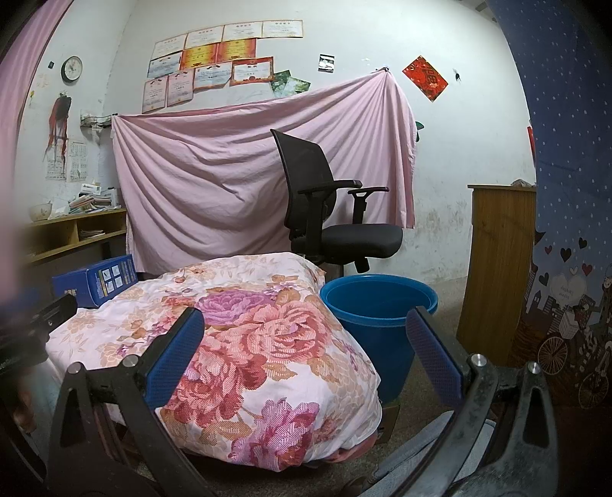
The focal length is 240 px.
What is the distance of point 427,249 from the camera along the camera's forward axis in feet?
4.907

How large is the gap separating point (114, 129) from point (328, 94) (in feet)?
4.628

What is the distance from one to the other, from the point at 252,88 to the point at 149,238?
3.632ft

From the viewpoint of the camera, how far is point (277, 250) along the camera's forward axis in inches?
52.50

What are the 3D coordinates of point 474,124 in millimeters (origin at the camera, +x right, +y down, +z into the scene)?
(1408, -975, 1351)

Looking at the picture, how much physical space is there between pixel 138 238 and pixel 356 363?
143.2 cm

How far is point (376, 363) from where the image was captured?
404 millimetres

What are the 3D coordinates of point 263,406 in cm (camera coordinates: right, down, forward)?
(-3.3, 14.2, 16.8)

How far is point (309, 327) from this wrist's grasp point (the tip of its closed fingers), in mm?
175

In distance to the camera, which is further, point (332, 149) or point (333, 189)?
point (332, 149)

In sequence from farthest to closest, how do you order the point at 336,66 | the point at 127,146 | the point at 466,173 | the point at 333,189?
1. the point at 466,173
2. the point at 336,66
3. the point at 127,146
4. the point at 333,189

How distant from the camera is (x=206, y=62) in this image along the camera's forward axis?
3.683ft

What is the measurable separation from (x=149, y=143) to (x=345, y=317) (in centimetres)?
146.5

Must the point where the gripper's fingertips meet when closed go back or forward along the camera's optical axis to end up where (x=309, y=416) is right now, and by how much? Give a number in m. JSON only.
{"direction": "forward", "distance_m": 0.032}

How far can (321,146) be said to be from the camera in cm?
127.0

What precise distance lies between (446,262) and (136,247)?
215.4cm

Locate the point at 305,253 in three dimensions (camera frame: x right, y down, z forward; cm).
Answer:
(1.3, 3.3, 86.4)

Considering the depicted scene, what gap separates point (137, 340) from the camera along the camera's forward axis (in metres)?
0.247

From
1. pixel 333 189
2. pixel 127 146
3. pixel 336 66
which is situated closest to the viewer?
pixel 333 189

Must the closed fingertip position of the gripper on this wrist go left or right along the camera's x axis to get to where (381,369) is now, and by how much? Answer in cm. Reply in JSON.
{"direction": "right", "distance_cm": 16.2}

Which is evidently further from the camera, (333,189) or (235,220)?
(235,220)

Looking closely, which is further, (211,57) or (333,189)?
(211,57)

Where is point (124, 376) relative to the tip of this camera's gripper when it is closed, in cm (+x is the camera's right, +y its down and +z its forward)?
(-5.9, 0.7, -7.8)

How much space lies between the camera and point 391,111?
4.009 feet

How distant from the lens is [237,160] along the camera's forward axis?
1226mm

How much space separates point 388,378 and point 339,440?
0.896ft

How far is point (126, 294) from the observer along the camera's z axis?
0.386m
